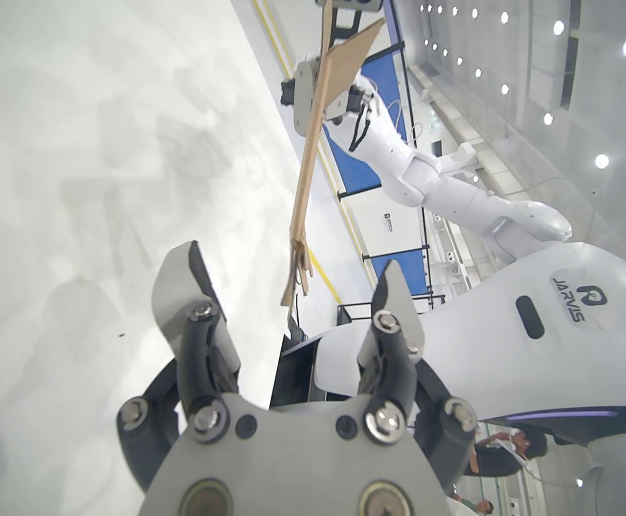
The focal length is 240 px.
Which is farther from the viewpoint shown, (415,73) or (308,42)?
(415,73)

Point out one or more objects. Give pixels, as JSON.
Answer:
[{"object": "carton", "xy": [313, 146]}]

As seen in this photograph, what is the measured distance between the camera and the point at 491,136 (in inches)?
179.35

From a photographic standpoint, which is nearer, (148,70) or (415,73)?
(148,70)

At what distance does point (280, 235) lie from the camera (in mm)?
522

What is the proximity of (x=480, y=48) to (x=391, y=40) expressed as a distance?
376.8 centimetres

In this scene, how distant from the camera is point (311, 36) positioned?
7.280ft

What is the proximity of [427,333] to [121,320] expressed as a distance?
19.29 inches

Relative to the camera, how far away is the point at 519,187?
158.61 inches

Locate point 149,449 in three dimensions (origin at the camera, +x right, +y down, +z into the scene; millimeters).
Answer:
(-43, 54, 64)

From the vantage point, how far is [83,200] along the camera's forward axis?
18.5 cm

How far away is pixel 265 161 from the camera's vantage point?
1.636ft

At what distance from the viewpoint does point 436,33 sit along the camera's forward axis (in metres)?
4.95

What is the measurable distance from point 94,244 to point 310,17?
9.961ft

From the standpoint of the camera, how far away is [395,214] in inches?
135.93

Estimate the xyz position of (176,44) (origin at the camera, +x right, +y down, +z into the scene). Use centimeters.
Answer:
(-17.1, -30.3, 30.3)

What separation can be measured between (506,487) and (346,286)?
412.1 cm

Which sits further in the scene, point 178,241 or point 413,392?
point 178,241
